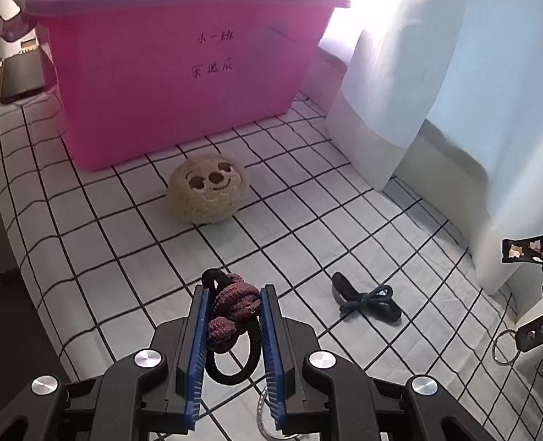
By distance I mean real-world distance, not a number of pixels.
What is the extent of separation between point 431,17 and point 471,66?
0.341 ft

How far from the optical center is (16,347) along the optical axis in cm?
75.6

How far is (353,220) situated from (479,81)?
232 mm

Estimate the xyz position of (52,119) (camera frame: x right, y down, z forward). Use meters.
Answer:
(-0.270, -0.127, 0.343)

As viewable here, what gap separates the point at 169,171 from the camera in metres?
0.337

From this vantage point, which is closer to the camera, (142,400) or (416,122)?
(142,400)

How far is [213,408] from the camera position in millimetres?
207

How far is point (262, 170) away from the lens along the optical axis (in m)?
0.375

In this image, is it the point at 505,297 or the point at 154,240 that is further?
the point at 505,297

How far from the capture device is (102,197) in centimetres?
29.3

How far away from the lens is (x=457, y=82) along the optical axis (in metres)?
0.344

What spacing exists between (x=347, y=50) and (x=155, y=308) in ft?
1.369

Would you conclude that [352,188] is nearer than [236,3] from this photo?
No

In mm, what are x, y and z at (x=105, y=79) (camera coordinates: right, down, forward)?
(-131, -114, 230)

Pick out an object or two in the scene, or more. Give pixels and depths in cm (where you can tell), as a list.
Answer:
- bed [102, 238]: 26.5 cm
- hair tie [230, 317]

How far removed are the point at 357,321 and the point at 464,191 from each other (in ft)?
0.784

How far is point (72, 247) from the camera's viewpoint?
0.251m

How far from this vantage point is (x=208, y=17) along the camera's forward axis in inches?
9.55
